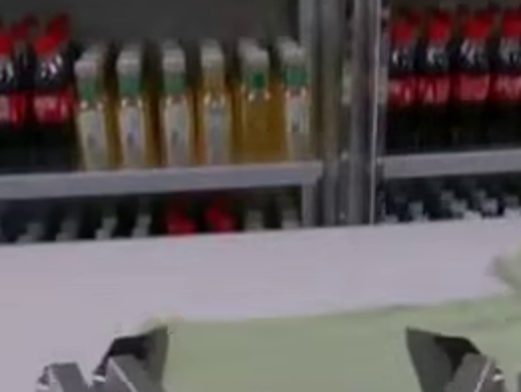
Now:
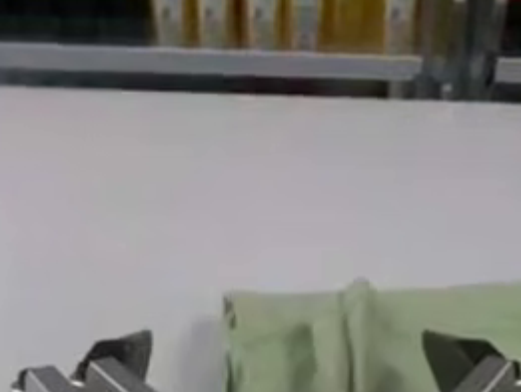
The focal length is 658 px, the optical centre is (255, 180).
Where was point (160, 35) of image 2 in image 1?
[87, 161]
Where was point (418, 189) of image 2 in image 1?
[301, 319]
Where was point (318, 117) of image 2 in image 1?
[224, 254]
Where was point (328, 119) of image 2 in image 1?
[232, 255]
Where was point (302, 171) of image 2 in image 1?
[211, 311]
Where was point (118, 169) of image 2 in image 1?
[61, 326]
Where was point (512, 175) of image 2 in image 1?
[375, 297]
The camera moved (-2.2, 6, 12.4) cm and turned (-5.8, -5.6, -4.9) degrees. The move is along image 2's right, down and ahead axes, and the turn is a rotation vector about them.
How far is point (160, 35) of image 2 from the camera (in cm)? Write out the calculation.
Match in image 1: (87, 161)
Lens distortion: small
Without the rotation = (87, 161) rotated by (5.8, 5.6, 4.9) degrees = (158, 84)
Shift in y = 84 - 35 = 49 px
Pixels from centre = 84 - 180 = -96 px
Depth = (focal length · move down - pixels from centre · move ahead) / shift = (658 · 6 - (-96) · 12.4) / 49 = (3948 - (-1190.4)) / 49 = 5138.4 / 49 = 104.9 cm
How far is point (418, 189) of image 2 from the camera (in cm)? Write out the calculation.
Match in image 1: (301, 319)
Lens distortion: small
Without the rotation = (301, 319) rotated by (5.8, 5.6, 4.9) degrees = (356, 258)
Shift in y = 258 - 189 = 69 px
Pixels from centre = 258 - 180 = 78 px
Depth = (focal length · move down - pixels from centre · move ahead) / shift = (658 · 6 - 78 · 12.4) / 69 = (3948 - 967.2) / 69 = 2980.8 / 69 = 43.2 cm
